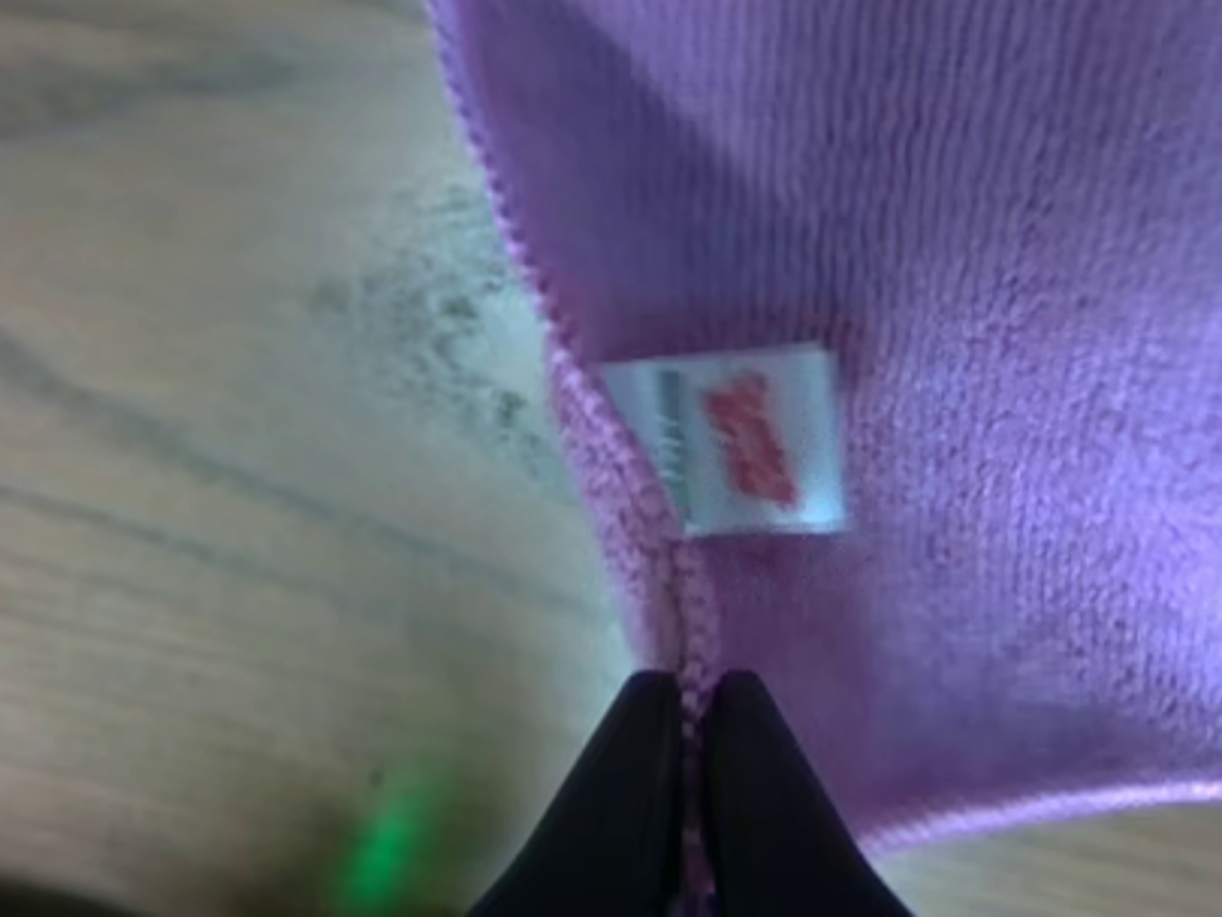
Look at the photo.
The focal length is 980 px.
Suppose you stand behind the camera facing the same way. Which shoulder, right or left, is the purple cloth at pixel (1111, 122) closer to? right
Which half of a non-mirrored copy of this photo contains the part of the purple cloth at pixel (1111, 122), left or right? right
